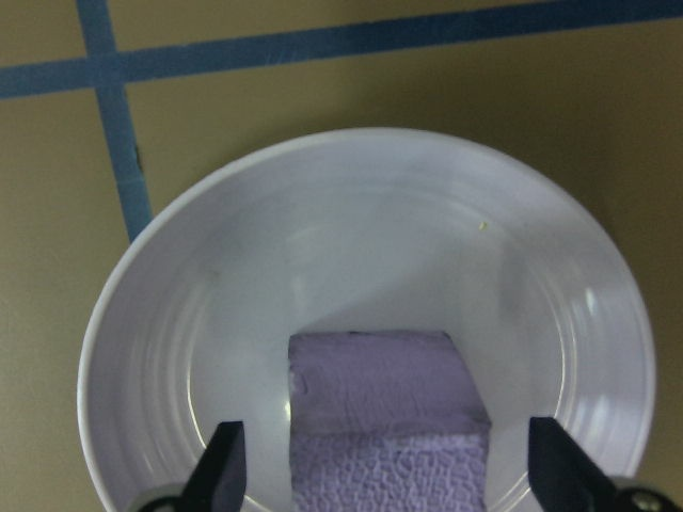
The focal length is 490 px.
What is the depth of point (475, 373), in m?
0.20
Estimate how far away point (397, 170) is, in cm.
16.4
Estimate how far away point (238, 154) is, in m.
0.17
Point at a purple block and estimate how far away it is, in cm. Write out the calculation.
Position in the image: (392, 424)
Endpoints: (291, 421), (489, 421)
Size in the image = 489 - 291 = 198 px
Actual size ~ 5.4 cm
Distance from the camera = focal length * actual size / size in the image = 490 * 5.4 / 198 = 13.4 cm
